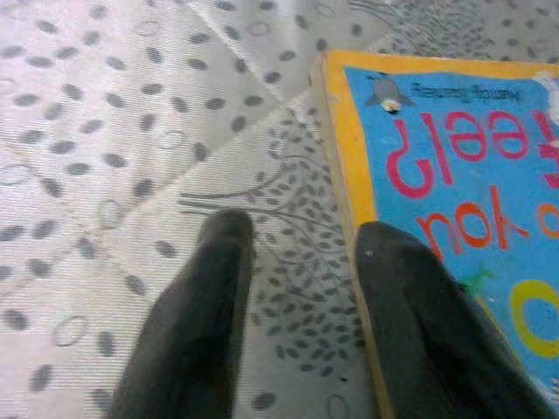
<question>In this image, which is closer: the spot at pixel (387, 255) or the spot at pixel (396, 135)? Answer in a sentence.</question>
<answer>For the spot at pixel (387, 255) versus the spot at pixel (396, 135), closer to the camera is the spot at pixel (387, 255).</answer>
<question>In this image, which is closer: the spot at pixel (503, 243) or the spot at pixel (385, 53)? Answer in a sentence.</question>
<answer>For the spot at pixel (503, 243) versus the spot at pixel (385, 53), closer to the camera is the spot at pixel (503, 243).</answer>
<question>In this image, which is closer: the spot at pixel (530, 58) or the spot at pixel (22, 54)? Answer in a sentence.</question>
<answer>For the spot at pixel (530, 58) versus the spot at pixel (22, 54), closer to the camera is the spot at pixel (22, 54).</answer>
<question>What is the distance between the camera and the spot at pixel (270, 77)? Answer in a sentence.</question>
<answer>From where the picture was taken, the spot at pixel (270, 77) is about 6.6 inches away.</answer>
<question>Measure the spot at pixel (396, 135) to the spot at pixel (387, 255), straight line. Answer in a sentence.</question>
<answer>The distance of the spot at pixel (396, 135) from the spot at pixel (387, 255) is about 3.8 inches.</answer>
